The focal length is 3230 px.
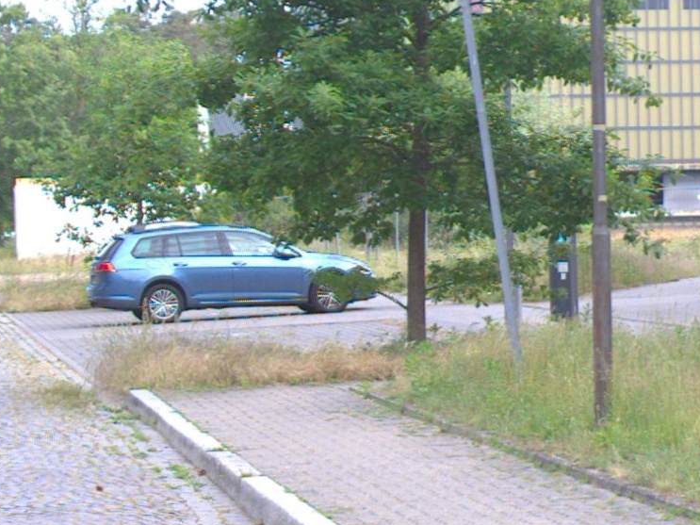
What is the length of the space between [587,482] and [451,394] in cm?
598

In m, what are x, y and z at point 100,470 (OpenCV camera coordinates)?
(-1.62, 1.34, 21.02)

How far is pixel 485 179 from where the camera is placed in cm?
2884

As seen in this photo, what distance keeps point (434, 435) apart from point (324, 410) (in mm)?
3203

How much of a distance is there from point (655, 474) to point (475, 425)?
475 cm

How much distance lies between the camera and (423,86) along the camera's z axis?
1123 inches

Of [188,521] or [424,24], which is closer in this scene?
[188,521]

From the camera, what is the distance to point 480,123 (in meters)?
27.9

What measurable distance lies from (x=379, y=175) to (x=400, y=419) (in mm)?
7634

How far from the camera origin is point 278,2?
1122 inches

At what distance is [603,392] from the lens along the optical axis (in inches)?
800

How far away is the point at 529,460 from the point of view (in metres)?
18.9

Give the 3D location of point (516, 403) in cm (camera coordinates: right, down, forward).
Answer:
(105, 88, 2029)

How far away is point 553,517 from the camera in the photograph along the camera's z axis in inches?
613

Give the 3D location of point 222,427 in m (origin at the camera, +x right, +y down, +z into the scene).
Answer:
(-0.91, 1.17, 23.11)

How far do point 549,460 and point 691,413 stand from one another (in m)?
1.09

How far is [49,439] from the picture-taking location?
23503 millimetres

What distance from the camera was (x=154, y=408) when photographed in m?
27.6

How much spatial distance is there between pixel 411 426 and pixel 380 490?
461 centimetres

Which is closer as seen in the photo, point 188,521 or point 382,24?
point 188,521
